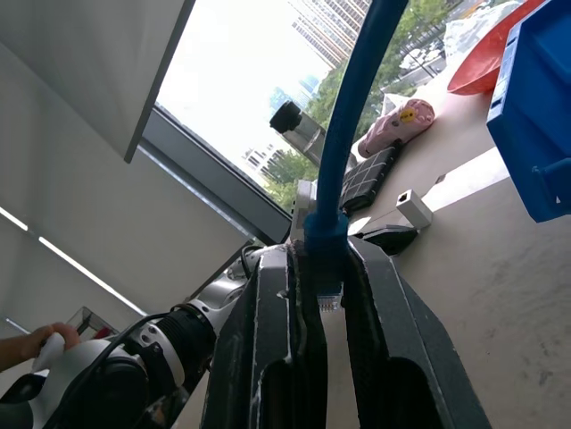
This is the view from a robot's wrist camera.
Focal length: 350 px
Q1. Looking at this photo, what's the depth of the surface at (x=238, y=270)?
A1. 0.397 m

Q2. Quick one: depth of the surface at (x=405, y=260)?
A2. 0.328 m

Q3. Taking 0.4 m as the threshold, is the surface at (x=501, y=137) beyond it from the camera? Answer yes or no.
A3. no

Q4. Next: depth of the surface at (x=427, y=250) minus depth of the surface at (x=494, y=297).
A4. 0.094 m

